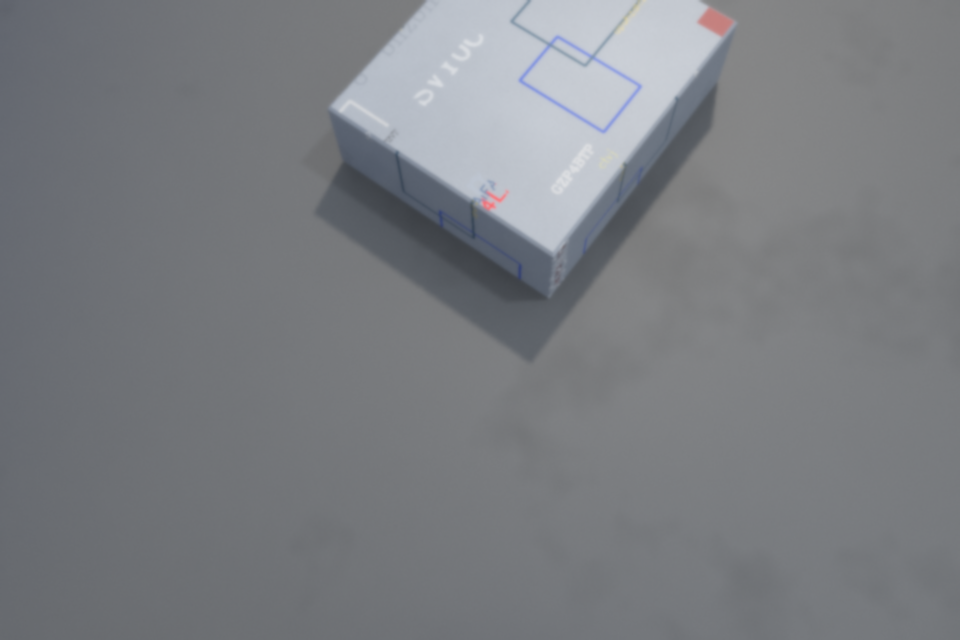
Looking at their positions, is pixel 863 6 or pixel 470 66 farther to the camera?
pixel 863 6

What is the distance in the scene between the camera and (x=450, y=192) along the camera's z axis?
0.261 m

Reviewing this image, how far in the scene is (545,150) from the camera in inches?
10.31

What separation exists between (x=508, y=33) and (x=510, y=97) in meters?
0.020

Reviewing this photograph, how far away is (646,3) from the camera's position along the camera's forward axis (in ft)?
0.910

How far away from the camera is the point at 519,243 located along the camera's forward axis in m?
0.259

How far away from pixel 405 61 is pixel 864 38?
0.456 ft

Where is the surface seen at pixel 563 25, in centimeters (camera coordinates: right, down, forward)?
(2.2, -7.9, 27.6)

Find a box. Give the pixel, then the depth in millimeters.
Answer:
(529, 116), 266 millimeters

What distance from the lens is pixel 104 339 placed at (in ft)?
0.906

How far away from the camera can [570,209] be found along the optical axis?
25.6 cm

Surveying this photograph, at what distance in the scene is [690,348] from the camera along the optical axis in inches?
10.69

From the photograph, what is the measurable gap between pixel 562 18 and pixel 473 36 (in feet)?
0.081

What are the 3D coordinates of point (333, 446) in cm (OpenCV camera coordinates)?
(-3.8, 3.3, 26.4)

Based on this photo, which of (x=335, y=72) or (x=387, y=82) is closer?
(x=387, y=82)

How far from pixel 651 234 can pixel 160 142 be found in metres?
0.143

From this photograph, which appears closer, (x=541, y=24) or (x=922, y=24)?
(x=541, y=24)

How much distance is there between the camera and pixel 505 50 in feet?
0.896
